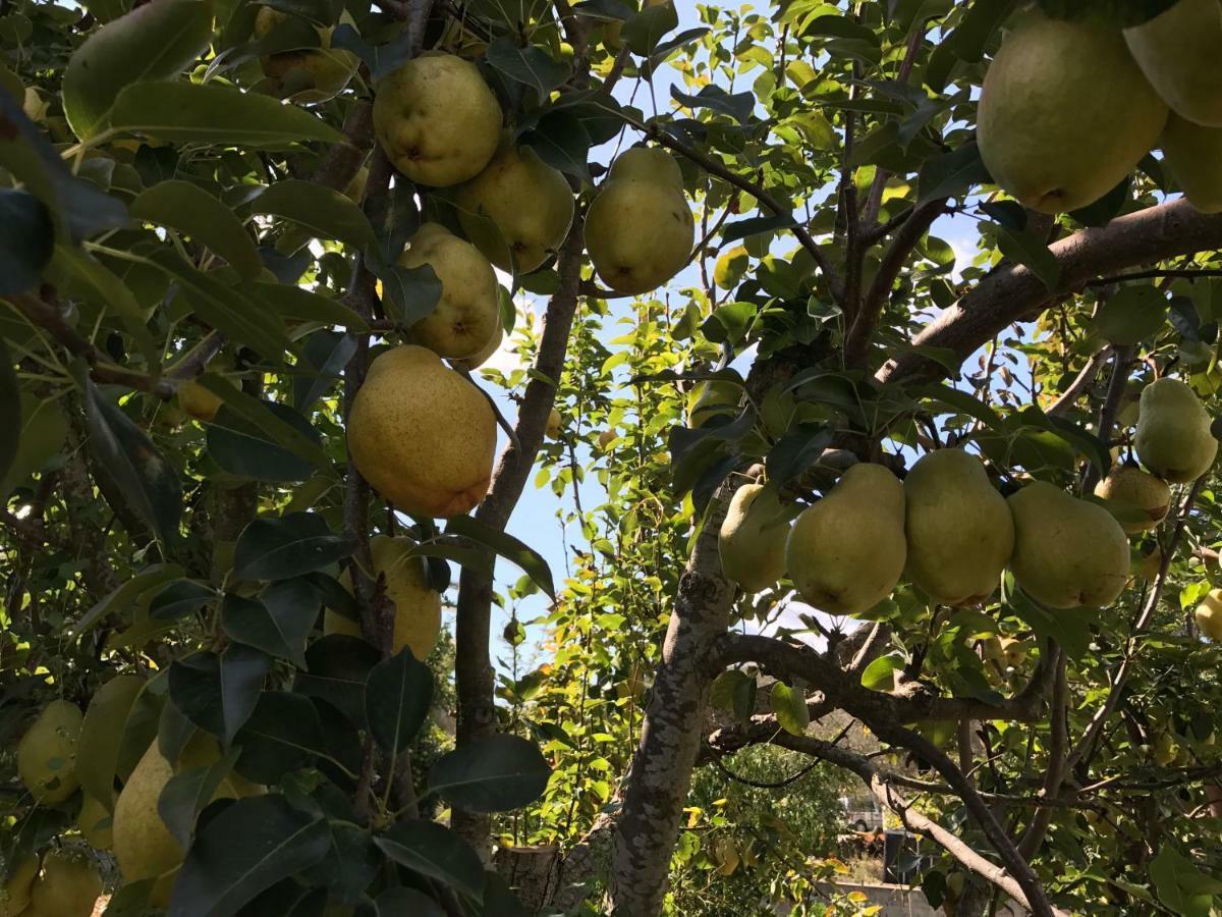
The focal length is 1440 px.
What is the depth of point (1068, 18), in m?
0.547
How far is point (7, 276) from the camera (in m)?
0.433
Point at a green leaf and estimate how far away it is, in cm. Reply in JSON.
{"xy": [215, 117], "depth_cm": 57.7}
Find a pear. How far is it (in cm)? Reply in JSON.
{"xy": [1064, 112], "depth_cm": 55.7}
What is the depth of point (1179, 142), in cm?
58.7
